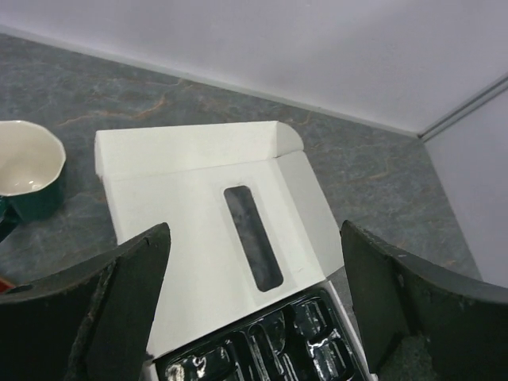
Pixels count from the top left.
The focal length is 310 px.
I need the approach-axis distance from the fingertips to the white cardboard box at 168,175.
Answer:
0.199 m
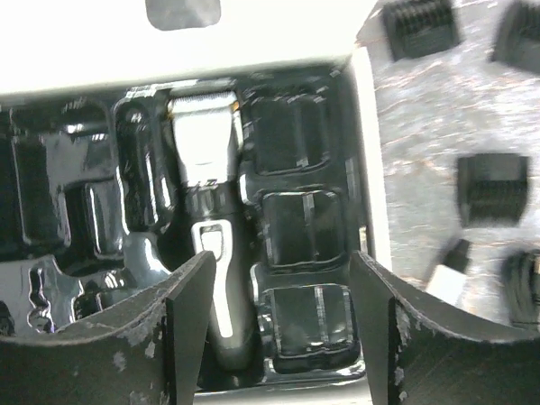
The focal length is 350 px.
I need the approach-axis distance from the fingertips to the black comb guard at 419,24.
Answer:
0.179 m
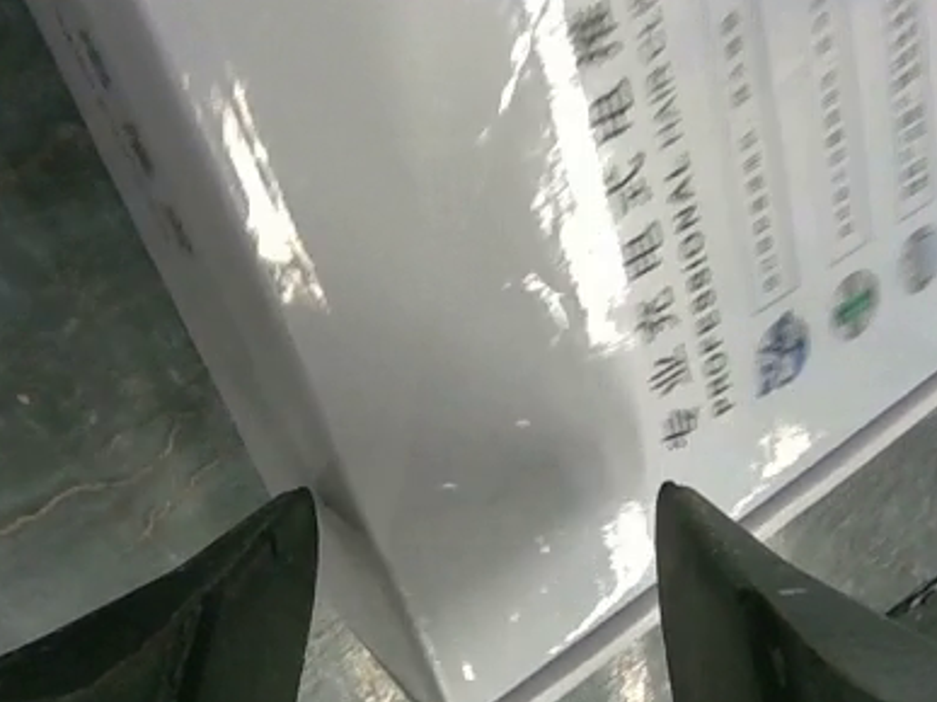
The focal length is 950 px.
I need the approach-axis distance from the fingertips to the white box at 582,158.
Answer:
0.033 m
